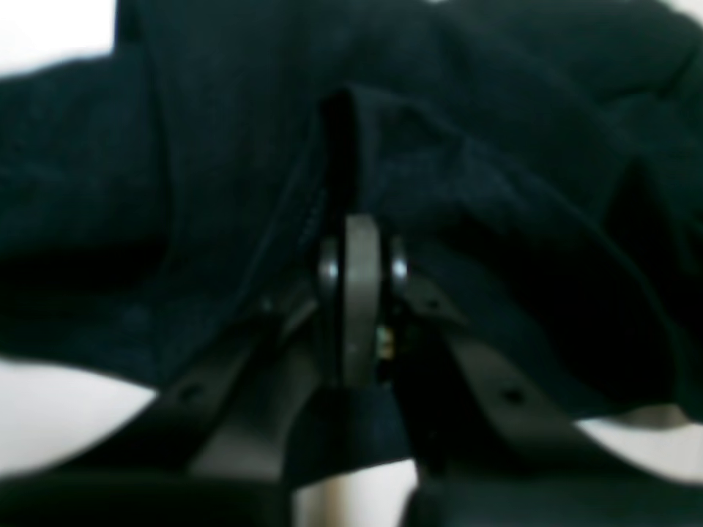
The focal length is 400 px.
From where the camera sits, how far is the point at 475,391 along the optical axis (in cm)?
6.2

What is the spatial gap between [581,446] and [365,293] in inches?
2.13

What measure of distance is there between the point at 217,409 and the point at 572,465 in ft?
0.162

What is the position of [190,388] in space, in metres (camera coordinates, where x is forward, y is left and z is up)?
(0.063, 0.026, -0.020)

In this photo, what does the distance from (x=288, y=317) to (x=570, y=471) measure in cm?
5.4

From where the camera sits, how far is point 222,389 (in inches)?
2.48

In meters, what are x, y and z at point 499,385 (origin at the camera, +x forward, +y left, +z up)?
(0.064, -0.024, -0.020)

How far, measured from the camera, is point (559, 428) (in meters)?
0.056

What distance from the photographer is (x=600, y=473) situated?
0.163ft

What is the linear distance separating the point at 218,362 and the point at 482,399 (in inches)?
1.73

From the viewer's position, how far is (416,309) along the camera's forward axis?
8.5 cm

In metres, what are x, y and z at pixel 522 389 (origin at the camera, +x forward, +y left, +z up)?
(0.064, -0.028, -0.020)

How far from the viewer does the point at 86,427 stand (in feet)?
0.376

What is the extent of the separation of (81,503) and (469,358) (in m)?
0.057

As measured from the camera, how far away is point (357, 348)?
0.331 feet

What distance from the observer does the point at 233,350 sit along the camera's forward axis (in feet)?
0.235

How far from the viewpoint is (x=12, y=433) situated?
10.8cm
